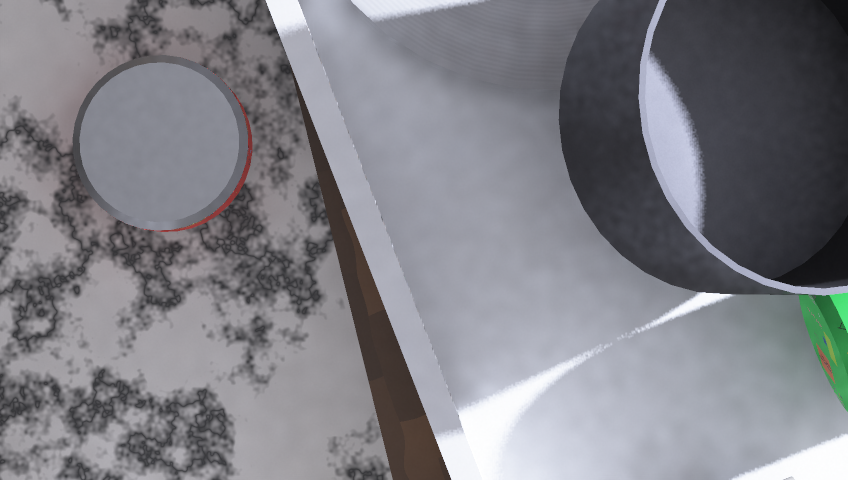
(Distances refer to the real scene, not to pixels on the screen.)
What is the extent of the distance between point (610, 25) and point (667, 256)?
10.6 centimetres

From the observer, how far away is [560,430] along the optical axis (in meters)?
1.085

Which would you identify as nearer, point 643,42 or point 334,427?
point 643,42

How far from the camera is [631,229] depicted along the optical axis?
3.224ft

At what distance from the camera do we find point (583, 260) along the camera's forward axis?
1086mm

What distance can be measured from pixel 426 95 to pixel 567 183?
0.270ft

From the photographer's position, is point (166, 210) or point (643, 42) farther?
point (166, 210)

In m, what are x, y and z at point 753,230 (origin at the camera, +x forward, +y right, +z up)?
(1.040, 0.156, 0.004)

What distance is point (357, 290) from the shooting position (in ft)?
3.573

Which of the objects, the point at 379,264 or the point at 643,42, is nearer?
the point at 643,42

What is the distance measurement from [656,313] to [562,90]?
0.138 metres

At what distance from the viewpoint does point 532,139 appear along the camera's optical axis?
3.569 feet

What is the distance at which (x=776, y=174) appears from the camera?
1045 mm

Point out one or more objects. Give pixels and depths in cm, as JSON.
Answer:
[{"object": "can", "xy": [162, 143], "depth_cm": 105.6}]

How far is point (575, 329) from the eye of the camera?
3.562 feet

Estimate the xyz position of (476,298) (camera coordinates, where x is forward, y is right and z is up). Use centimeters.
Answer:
(108.6, 2.6, -2.9)

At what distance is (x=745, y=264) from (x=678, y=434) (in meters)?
0.100

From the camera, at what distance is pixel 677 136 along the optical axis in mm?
1029
